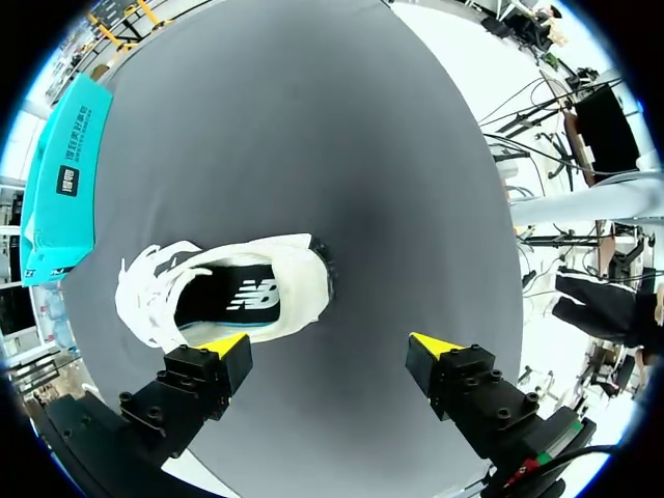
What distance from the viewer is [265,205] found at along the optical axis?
0.756ft

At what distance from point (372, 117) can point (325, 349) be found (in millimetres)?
286

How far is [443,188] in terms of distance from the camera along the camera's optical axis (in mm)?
236

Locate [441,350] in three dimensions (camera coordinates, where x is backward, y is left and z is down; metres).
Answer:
(-0.080, -0.049, 0.042)

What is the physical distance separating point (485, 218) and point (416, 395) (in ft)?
0.86

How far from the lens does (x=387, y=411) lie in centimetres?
24.2

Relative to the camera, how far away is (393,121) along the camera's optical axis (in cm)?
23.2

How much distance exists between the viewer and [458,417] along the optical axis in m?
0.05

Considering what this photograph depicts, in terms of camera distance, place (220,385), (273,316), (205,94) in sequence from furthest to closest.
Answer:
1. (205,94)
2. (273,316)
3. (220,385)

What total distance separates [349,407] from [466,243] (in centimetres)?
26.2

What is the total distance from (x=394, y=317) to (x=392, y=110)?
0.26 meters

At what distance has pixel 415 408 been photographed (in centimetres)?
24.3

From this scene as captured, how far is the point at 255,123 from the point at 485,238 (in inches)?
13.06

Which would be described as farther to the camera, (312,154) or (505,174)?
(505,174)

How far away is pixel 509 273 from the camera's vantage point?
0.799 ft

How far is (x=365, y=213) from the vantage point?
23.4 centimetres

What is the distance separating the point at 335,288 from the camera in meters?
0.23

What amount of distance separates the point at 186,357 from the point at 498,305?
13.84 inches

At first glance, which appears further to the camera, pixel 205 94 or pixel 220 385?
pixel 205 94

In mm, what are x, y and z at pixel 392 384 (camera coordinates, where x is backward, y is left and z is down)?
(-241, -81, 169)

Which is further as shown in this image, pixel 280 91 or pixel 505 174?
pixel 505 174

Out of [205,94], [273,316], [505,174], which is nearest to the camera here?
[273,316]

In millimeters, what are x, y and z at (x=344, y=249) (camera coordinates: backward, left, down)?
(-234, -16, -5)
